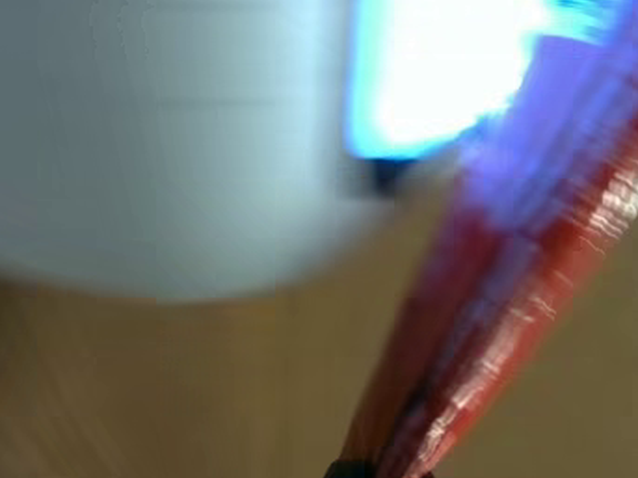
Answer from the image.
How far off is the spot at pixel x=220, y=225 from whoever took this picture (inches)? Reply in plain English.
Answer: From where the picture was taken, the spot at pixel x=220, y=225 is about 2.9 inches away.
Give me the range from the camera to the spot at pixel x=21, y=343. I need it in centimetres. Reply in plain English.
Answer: Along the camera's viewing axis, the spot at pixel x=21, y=343 is 13.1 centimetres out.
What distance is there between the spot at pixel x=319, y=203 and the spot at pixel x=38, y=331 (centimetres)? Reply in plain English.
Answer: The distance from the spot at pixel x=319, y=203 to the spot at pixel x=38, y=331 is 8.5 centimetres.
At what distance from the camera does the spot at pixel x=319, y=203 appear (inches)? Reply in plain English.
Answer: The distance between the lens and the spot at pixel x=319, y=203 is 3.1 inches.
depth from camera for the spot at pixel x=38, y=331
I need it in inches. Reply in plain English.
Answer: In camera coordinates, the spot at pixel x=38, y=331 has a depth of 5.3 inches.
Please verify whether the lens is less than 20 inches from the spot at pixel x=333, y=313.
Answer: Yep
